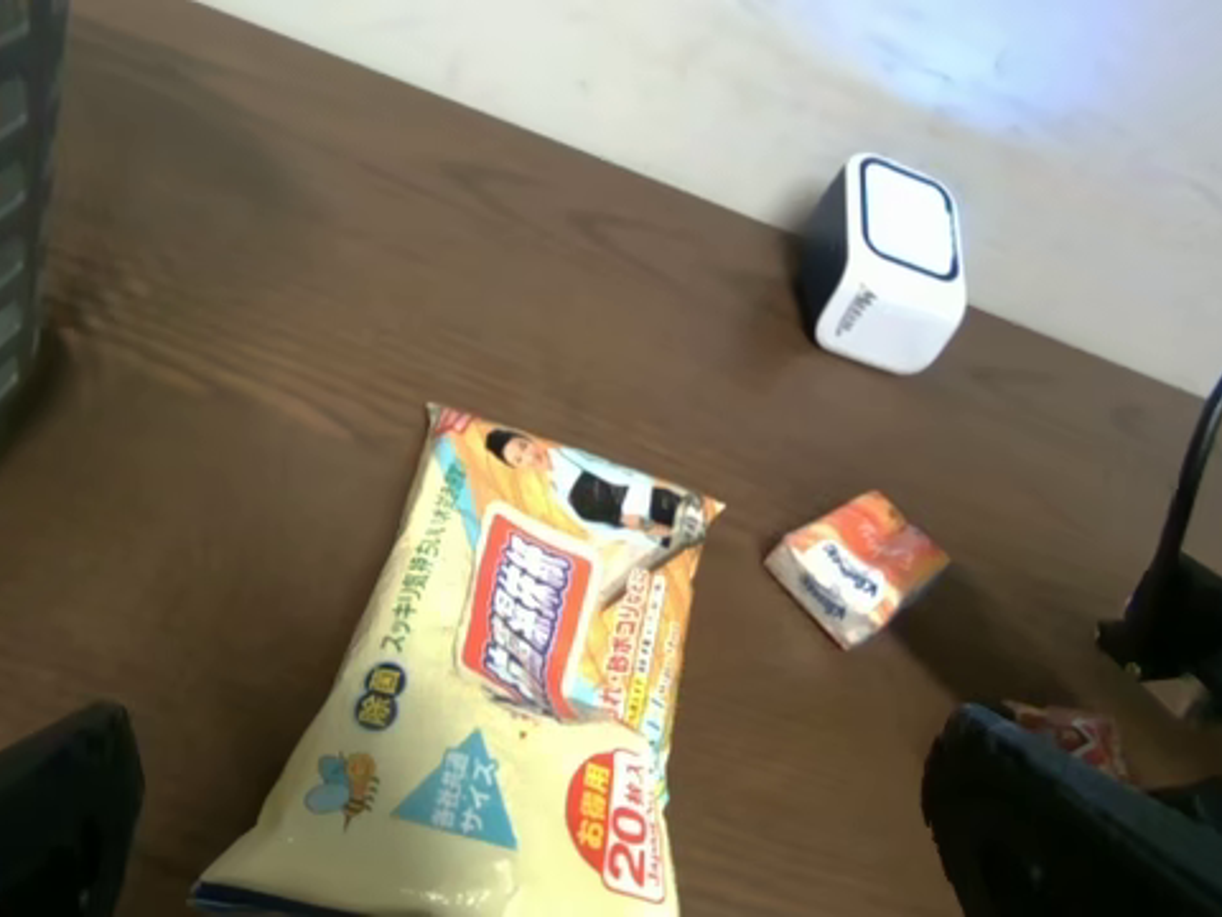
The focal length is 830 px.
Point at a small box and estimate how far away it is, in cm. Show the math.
Location: (859, 561)
Opposite edges: (814, 521), (901, 607)
Span in pixels = √((901 - 814)² + (607 - 521)²) = 122 px
Real span ≈ 5.1 cm
Depth = focal length × real span / span in pixels = 830 × 5.1 / 122 = 34.7 cm
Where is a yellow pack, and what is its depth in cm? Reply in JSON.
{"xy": [467, 798], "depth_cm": 21.3}
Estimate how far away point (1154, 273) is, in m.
0.639
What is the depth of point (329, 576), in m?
0.300
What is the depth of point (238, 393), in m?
0.340
